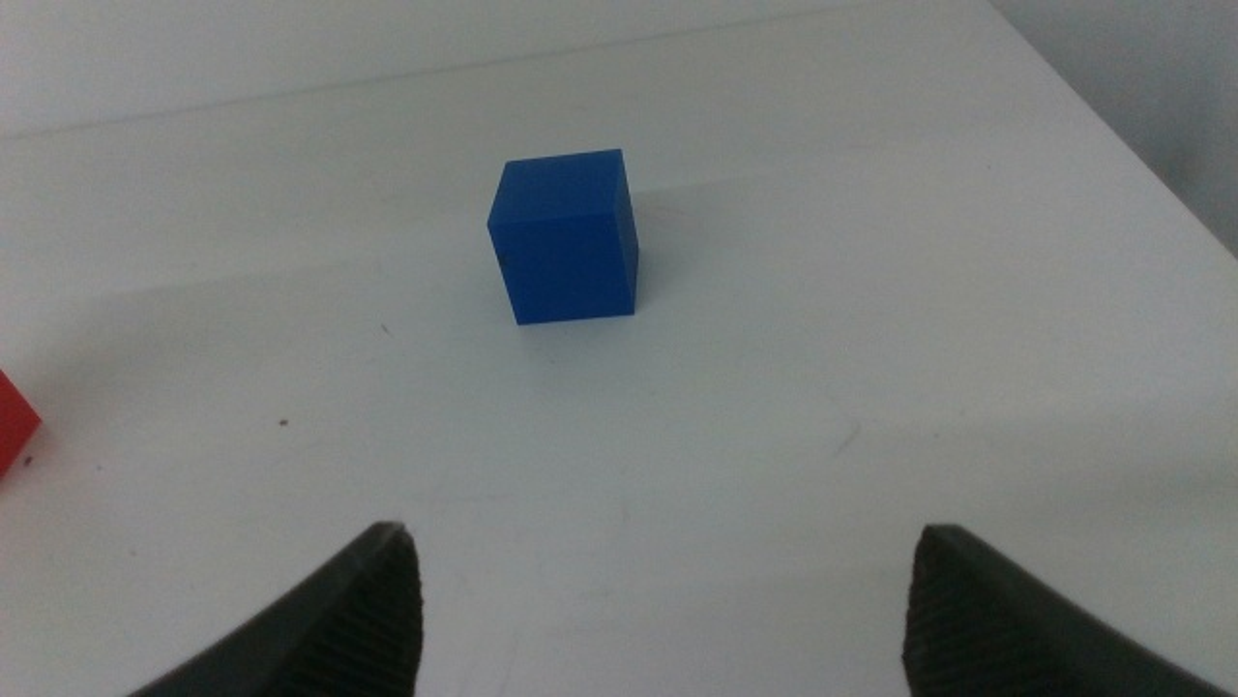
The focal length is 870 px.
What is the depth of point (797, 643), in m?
0.234
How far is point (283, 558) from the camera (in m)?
0.289
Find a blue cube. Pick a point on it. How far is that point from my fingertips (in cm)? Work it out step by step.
Where the fingertips would meet: pixel (659, 589), depth ~ 11.9 cm
Blue cube: pixel (561, 223), depth ~ 33.3 cm
Ahead = object depth - fingertip depth = 33.3 - 11.9 = 21.4 cm
Right of the fingertips ~ -2.4 cm
Down from the fingertips ~ -8.1 cm
Total distance = sqrt(ahead**2 + right**2 + down**2) = sqrt(21.4**2 + (-2.4)**2 + (-8.1)**2) = 23.0 cm
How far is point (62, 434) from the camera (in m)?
0.362
